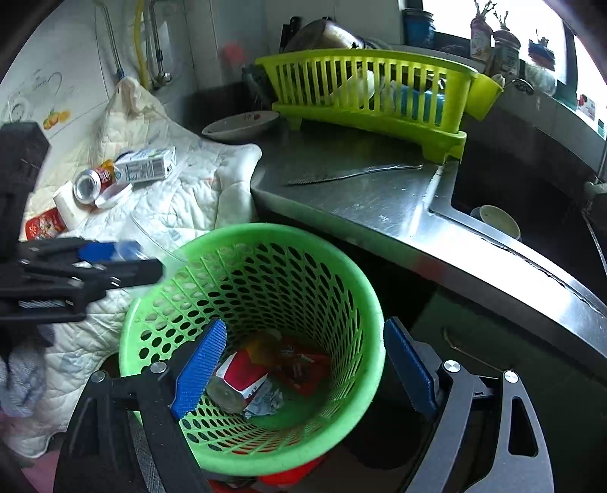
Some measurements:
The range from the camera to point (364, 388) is 0.150 m.
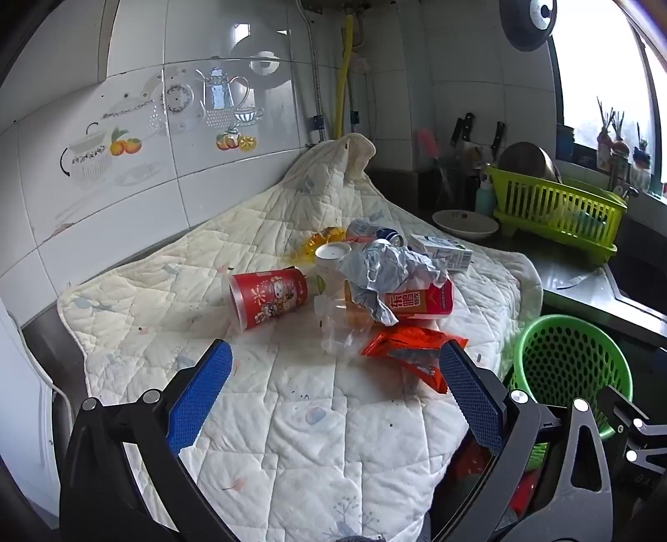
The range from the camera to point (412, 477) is 0.164 m.
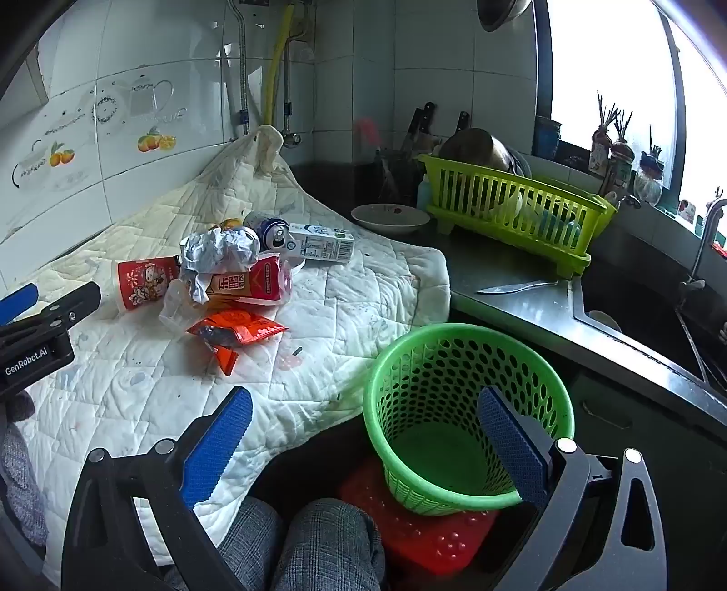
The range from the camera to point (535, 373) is 0.342 m.
